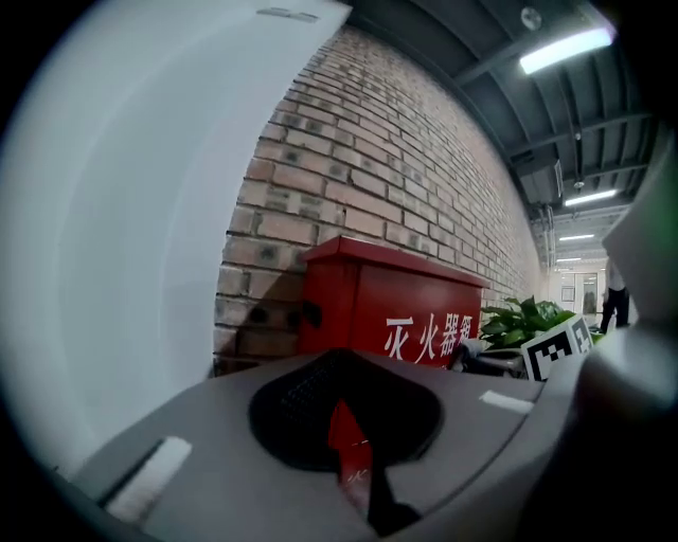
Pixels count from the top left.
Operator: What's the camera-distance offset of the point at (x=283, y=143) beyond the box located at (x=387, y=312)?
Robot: about 15.0 cm
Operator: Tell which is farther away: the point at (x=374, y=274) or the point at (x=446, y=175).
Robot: the point at (x=446, y=175)
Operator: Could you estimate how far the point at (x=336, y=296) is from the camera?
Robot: about 15.5 cm
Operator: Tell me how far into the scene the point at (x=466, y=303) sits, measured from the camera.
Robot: about 23.4 cm
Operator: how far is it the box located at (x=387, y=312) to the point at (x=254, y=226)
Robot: about 28.6 cm
